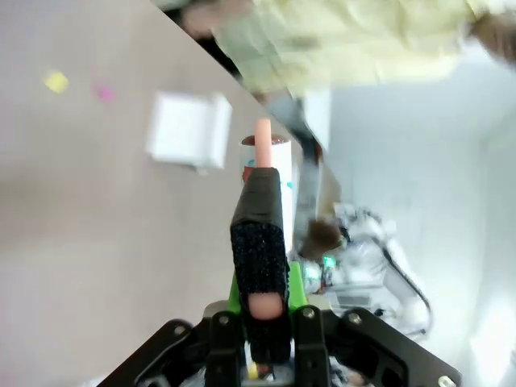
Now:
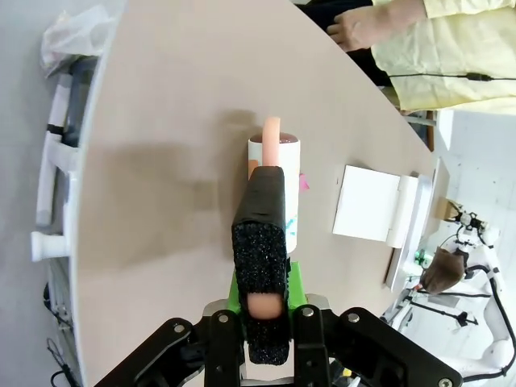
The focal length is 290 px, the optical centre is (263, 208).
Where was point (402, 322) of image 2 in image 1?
hidden
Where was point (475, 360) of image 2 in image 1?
hidden
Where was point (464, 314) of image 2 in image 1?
[379, 309]
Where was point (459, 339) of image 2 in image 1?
hidden
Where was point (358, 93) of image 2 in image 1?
[171, 39]
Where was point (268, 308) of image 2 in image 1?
moved
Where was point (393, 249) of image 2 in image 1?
hidden
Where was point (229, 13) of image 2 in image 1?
out of view
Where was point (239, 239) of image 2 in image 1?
on the gripper
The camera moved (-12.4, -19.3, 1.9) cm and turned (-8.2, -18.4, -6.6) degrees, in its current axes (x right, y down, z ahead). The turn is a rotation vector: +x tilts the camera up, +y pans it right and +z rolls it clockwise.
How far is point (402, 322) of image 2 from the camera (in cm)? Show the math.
Same point in image 1: hidden, so can't triangulate
Estimated depth ≈ 245.4 cm
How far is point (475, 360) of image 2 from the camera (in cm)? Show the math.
Same point in image 1: hidden, so can't triangulate
Estimated depth ≈ 76.5 cm
